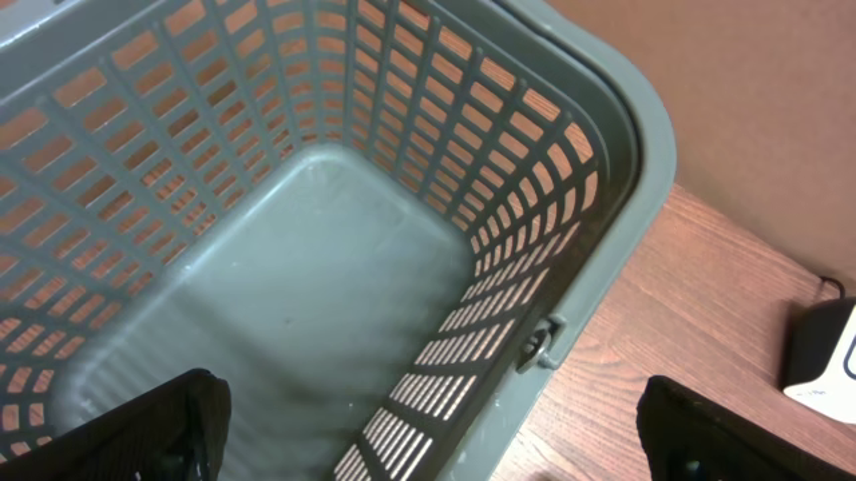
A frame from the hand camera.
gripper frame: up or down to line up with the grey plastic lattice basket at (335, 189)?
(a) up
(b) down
b
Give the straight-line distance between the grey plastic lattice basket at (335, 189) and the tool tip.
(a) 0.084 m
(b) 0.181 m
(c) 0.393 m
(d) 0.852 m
c
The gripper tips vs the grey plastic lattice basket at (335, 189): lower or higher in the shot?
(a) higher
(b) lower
b
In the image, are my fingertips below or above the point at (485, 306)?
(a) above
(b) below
b
